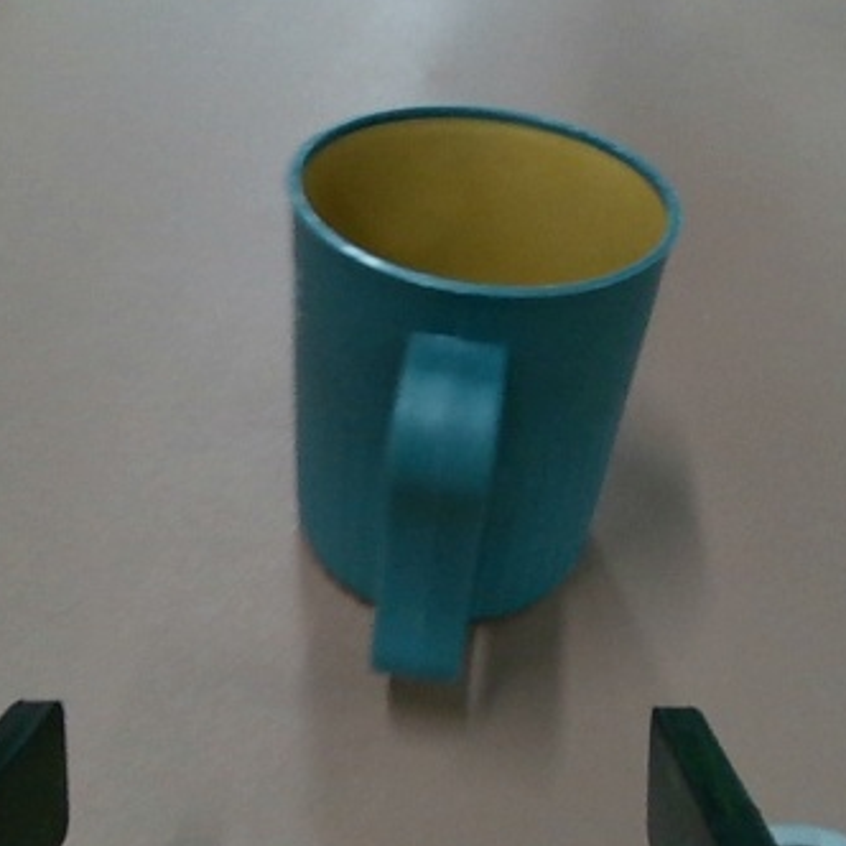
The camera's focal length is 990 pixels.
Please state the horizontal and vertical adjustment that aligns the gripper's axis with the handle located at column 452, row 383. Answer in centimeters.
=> Aligning the claw with the handle located at column 452, row 383 in the gripper frame takes 1.5cm right and 5.6cm up.
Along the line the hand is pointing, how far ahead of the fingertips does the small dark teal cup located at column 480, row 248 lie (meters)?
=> About 0.089m.
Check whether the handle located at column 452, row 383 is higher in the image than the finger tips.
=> Yes.
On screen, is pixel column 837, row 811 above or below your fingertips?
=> Pixel column 837, row 811 appears below the fingertips in the image.
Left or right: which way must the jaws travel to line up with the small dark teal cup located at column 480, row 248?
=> Looks like right.
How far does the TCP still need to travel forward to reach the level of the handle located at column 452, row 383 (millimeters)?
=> Around 7mm to go.
